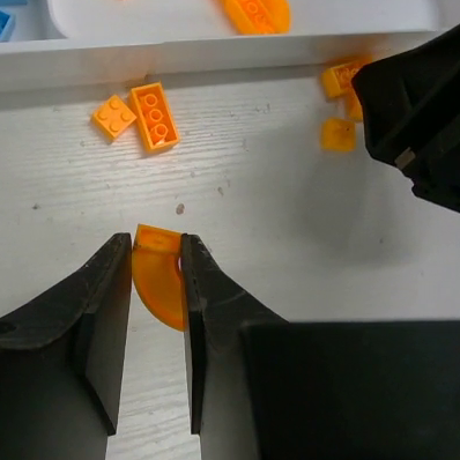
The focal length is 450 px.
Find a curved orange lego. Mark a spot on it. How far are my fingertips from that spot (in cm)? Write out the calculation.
Where the fingertips would meet: at (163, 244), depth ≈ 14.9 cm
Curved orange lego: at (156, 254), depth ≈ 14.8 cm
Forward = object depth - fingertip depth = 14.8 - 14.9 = -0.1 cm
Right of the fingertips ≈ -0.2 cm
Down from the fingertips ≈ 0.3 cm
Distance = sqrt(forward^2 + right^2 + down^2) = sqrt((-0.1)^2 + (-0.2)^2 + 0.3^2) = 0.4 cm
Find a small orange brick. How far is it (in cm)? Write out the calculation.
Position in the image: (112, 118)
Edge pixels: (101, 106), (125, 130)
Apparent size = sqrt((125 - 101)^2 + (130 - 106)^2) = 34 px
True size ≈ 1.6 cm
Distance = focal length * true size / apparent size = 450 * 1.6 / 34 = 21.2 cm
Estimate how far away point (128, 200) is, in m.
0.223
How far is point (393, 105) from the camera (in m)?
0.221
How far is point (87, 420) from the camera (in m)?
0.084
